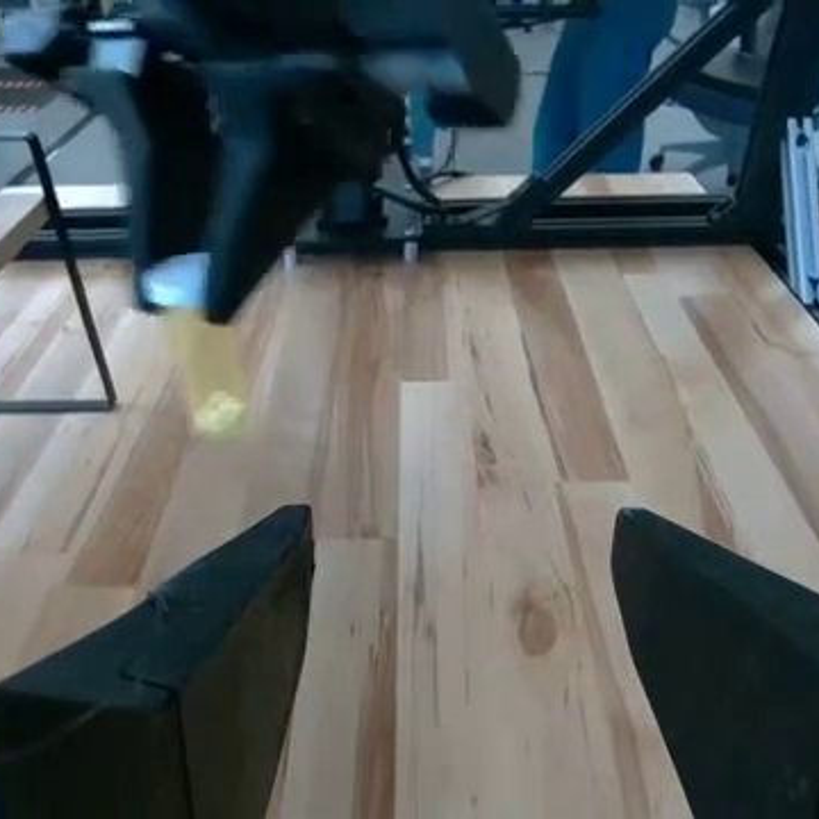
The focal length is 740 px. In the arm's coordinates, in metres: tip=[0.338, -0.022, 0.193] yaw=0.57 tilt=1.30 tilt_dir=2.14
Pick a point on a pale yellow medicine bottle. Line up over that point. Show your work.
Pale yellow medicine bottle: pixel (217, 385)
Spot straight below the gripper: below the picture
Gap right in the picture ~ -0.075 m
Gap up in the picture ~ 0.123 m
Picture right, in the arm's axes = (cos(yaw), sin(yaw)) = (cos(0.57), sin(0.57)) = (0.842, 0.540)
Picture up, in the arm's axes = (-sin(yaw), cos(yaw)) = (-0.540, 0.842)
Move = gap right * picture right + gap up * picture up = -0.075 * (0.842, 0.540) + 0.123 * (-0.540, 0.842) = (-0.130, 0.063) m
Goal = tip + move = (0.338, -0.022) + (-0.130, 0.063) = (0.208, 0.041) m
Distance to move = sqrt((-0.130)**2 + 0.063**2) = 0.144 m
Lined up to begin with (within 0.02 m)? 0.144 >= 0.02, so no
